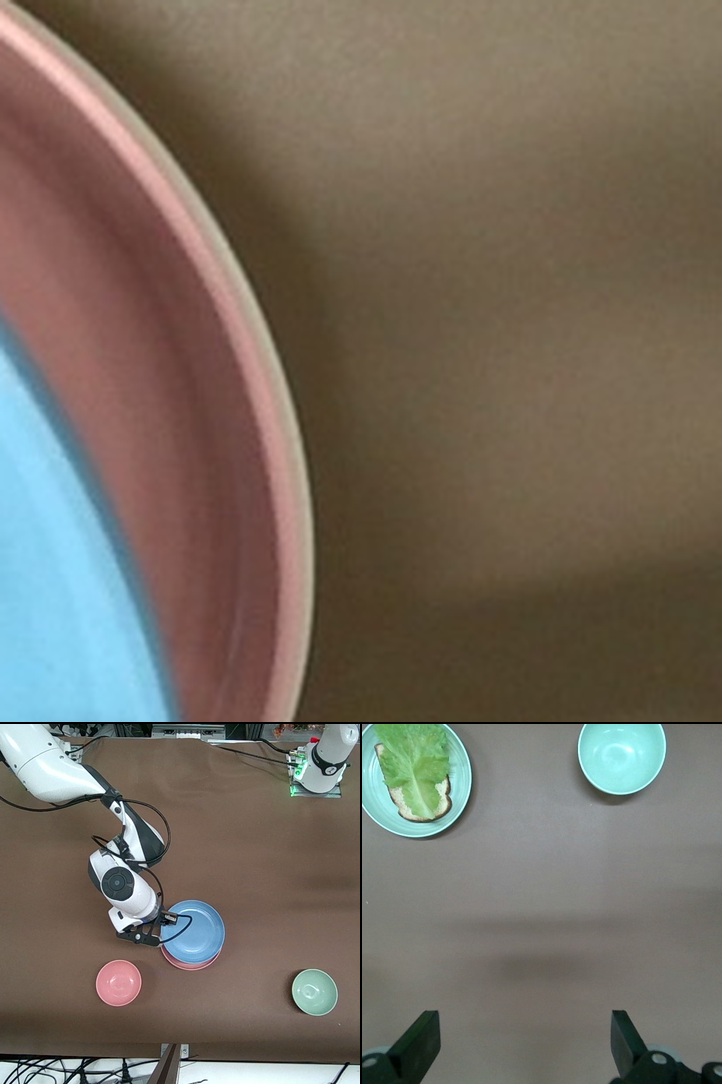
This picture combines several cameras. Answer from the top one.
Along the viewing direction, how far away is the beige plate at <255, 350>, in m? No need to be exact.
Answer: ~0.20 m
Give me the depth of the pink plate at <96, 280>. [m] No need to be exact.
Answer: ~0.20 m
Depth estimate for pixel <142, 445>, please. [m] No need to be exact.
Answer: ~0.20 m
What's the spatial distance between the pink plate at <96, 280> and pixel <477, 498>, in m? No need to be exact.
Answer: ~0.07 m
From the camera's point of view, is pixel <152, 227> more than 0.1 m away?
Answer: Yes
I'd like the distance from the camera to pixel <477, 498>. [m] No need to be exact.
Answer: ~0.23 m
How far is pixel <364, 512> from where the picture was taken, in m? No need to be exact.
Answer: ~0.23 m
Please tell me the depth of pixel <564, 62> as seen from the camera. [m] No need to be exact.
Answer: ~0.21 m
